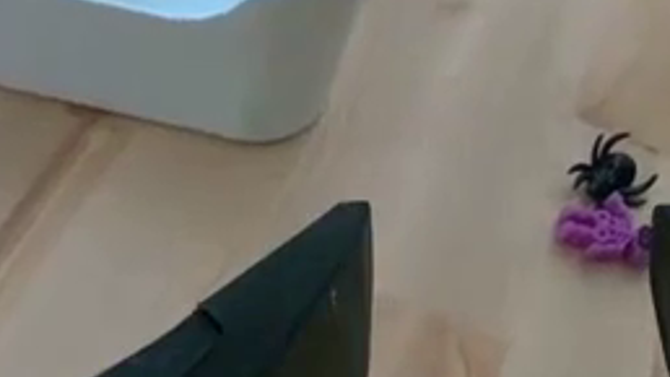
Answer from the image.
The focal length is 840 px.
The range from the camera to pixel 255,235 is 25.7 cm.
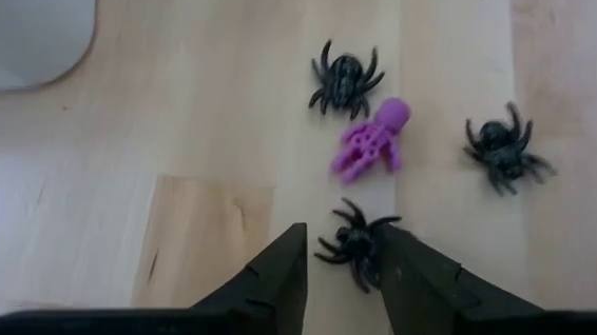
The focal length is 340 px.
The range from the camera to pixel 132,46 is 14.2 cm.
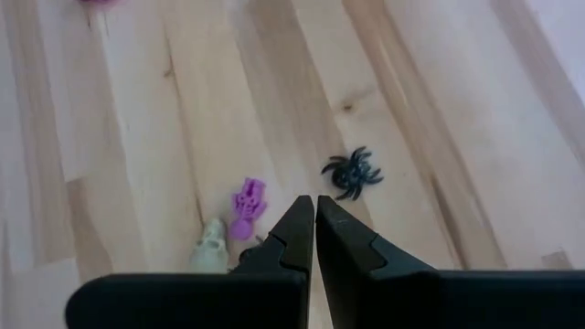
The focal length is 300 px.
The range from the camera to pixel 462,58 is 17.4 cm.
